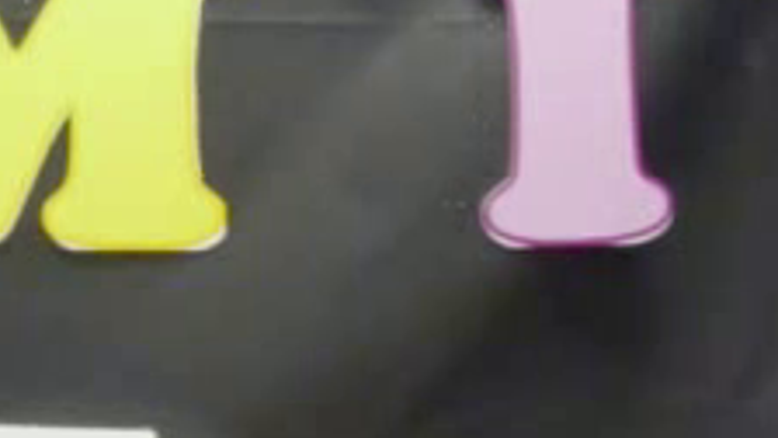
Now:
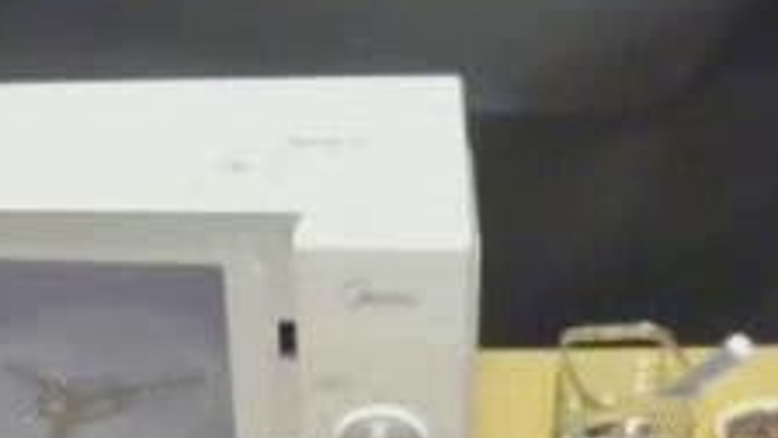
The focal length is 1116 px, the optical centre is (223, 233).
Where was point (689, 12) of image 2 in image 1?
[406, 344]
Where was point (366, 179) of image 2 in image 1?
out of view
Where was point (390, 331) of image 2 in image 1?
out of view
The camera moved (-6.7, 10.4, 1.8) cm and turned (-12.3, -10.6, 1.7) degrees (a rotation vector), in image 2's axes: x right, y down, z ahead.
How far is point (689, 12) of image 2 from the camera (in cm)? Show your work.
In image 1: (406, 344)
Lens distortion: too large to triangulate
Estimated depth ≈ 85.3 cm
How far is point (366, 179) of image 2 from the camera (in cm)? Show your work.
In image 1: out of view, so can't triangulate
Estimated depth ≈ 56.1 cm
